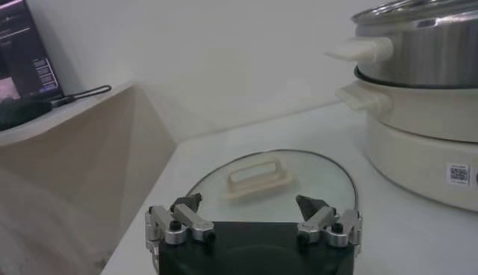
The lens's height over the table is 24.7 cm.
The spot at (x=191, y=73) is 16.8 cm above the table.
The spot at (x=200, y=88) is 12.5 cm above the table.
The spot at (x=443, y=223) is 0.0 cm above the table.
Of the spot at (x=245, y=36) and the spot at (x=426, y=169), the spot at (x=426, y=169) is lower.
